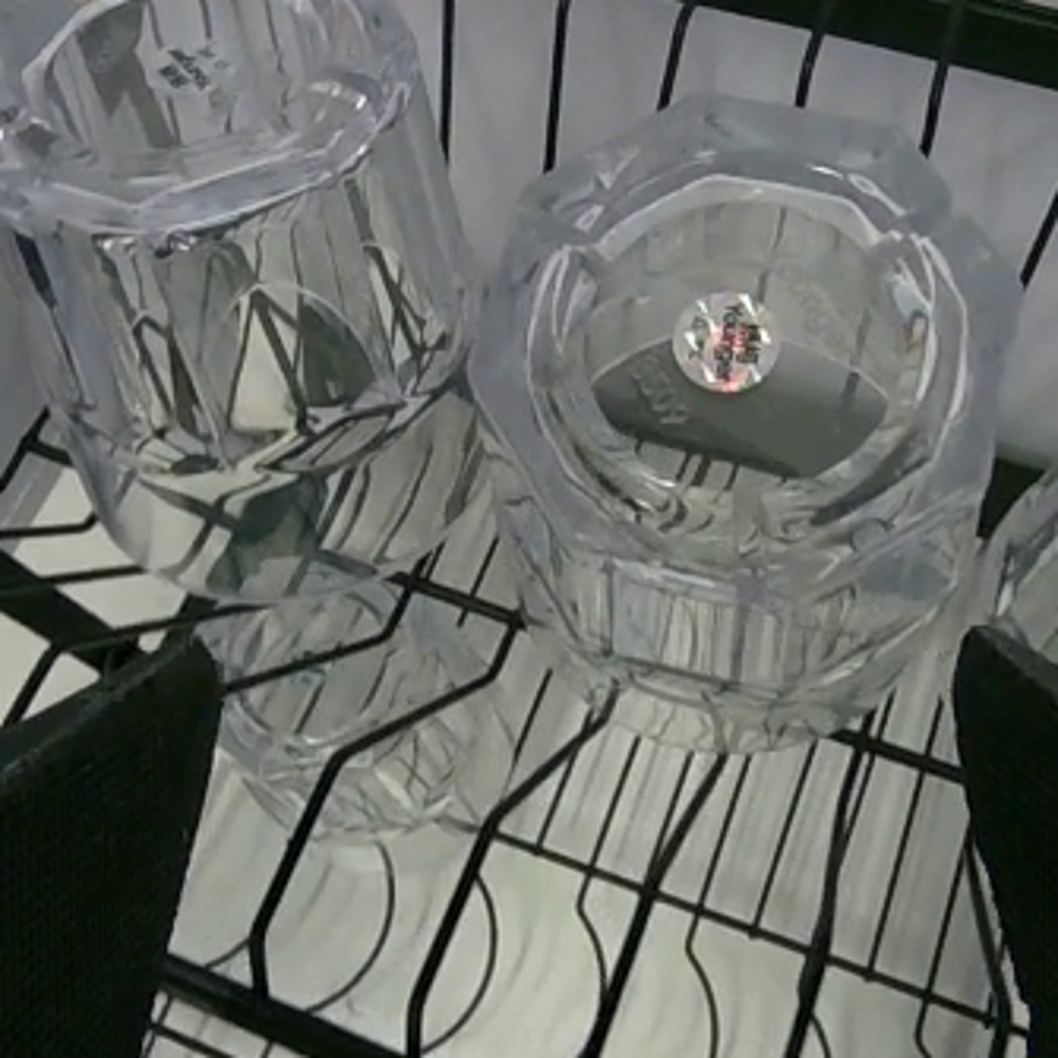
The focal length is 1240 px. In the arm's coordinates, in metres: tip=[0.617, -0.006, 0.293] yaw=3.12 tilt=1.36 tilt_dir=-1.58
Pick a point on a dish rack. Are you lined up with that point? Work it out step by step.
Dish rack: at (693, 1012)
Spot straight below the gripper: (635, 955)
Gap right in the picture ≈ 0.016 m
Gap up in the picture ≈ -0.016 m
Picture right, in the arm's axes = (cos(yaw), sin(yaw)) = (cos(3.12), sin(3.12)) = (-1.000, 0.022)
Picture up, in the arm's axes = (-sin(yaw), cos(yaw)) = (-0.022, -1.000)
Move = gap right × picture right + gap up × picture up = 0.016 × (-1.000, 0.022) + (-0.016) × (-0.022, -1.000) = (-0.016, 0.016) m
Goal = tip + move = (0.617, -0.006) + (-0.016, 0.016) = (0.601, 0.010) m
Length of the move = √((-0.016)² + 0.016²) = 0.023 m
Lined up (within 0.02 m)? 0.023 ≥ 0.02, so no
